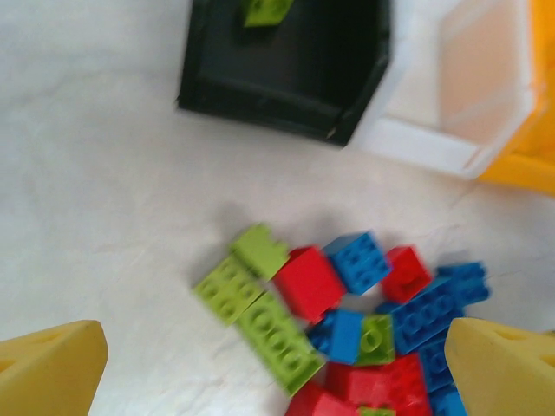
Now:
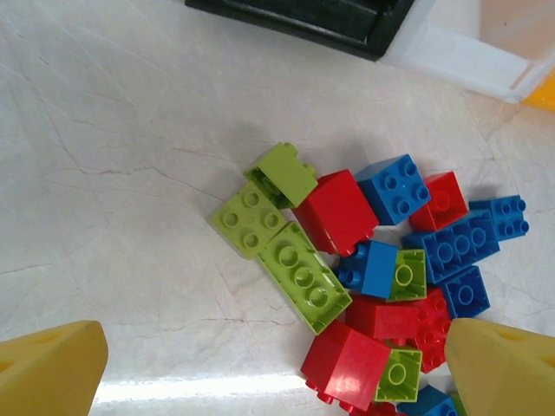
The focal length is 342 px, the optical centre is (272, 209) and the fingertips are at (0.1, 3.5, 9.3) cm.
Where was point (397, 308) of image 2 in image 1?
[370, 371]
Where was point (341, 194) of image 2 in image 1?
[309, 268]
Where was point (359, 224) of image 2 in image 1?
[327, 294]
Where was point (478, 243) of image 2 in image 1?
[445, 309]
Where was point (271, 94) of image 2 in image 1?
[250, 177]
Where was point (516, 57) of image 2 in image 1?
[465, 144]
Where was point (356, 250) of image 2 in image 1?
[326, 318]
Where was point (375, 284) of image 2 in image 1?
[343, 350]
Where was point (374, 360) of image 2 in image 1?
out of view
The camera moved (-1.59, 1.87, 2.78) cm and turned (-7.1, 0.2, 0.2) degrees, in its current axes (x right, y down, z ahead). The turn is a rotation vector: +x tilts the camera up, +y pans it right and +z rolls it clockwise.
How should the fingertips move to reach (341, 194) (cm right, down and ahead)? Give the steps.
Same point in image 1: (309, 268)
Lens distortion: small
Without the rotation = (309, 268) rotated by (7.1, -0.2, -0.2) degrees = (307, 225)
Shift in x = 307 - 341 = -34 px
Pixels from centre = 307 - 272 = 35 px
Depth = (focal length * move right - pixels from centre * move ahead) / shift = (342 * (-1.59) - 35 * 2.78) / (-34) = (-543.78 - 97.3) / (-34) = -641.08 / (-34) = 18.9 cm
Right of the camera = (x - centre x) * depth / focal length = (341 - 272) * 18.9 / 342 = 3.8 cm
Down from the camera = (y - centre y) * depth / focal length = (194 - 209) * 18.9 / 342 = -0.8 cm
Offset = (right, down, depth) - fingertips = (3.8, -0.8, 18.9) - (0.1, 3.5, 9.3) = (3.7, -4.3, 9.6) cm
If I closed now, would that point be between the fingertips? no
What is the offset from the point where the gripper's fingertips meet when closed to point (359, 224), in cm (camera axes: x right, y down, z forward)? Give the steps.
Same point in image 1: (327, 294)
Lens distortion: small
Without the rotation = (327, 294) rotated by (7.1, -0.2, -0.2) degrees = (325, 250)
Shift in x = 325 - 359 = -34 px
Pixels from centre = 325 - 272 = 53 px
Depth = (focal length * move right - pixels from centre * move ahead) / shift = (342 * (-1.59) - 53 * 2.78) / (-34) = (-543.78 - 147.34) / (-34) = -691.12 / (-34) = 20.3 cm
Right of the camera = (x - centre x) * depth / focal length = (359 - 272) * 20.3 / 342 = 5.2 cm
Down from the camera = (y - centre y) * depth / focal length = (224 - 209) * 20.3 / 342 = 0.9 cm
Offset = (right, down, depth) - fingertips = (5.2, 0.9, 20.3) - (0.1, 3.5, 9.3) = (5.1, -2.6, 11.0) cm
If I closed now, would that point be between the fingertips? no
